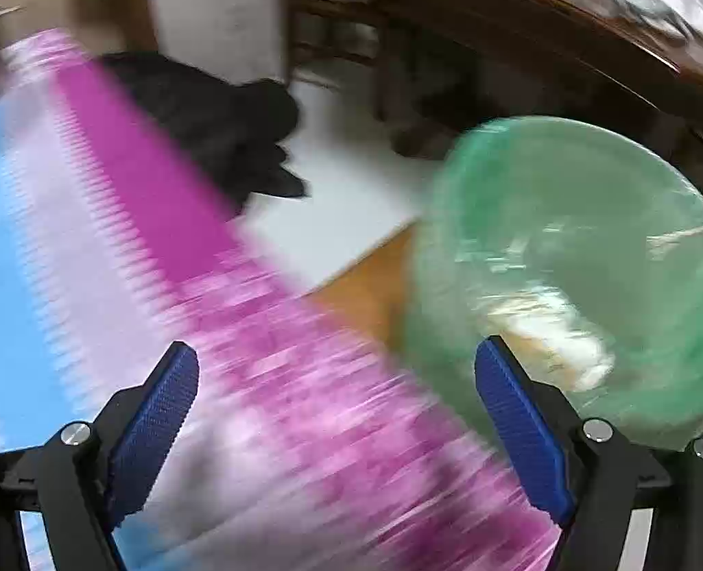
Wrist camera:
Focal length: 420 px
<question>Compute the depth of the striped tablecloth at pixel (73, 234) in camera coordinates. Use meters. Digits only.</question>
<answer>0.20</answer>
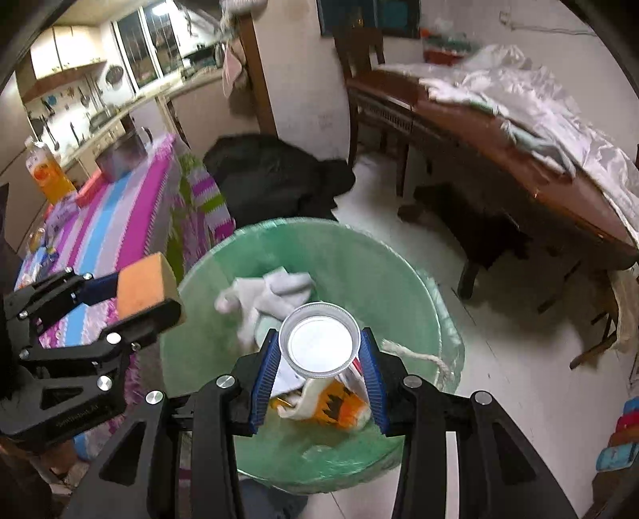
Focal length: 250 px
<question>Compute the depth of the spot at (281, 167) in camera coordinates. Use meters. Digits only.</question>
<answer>1.22</answer>
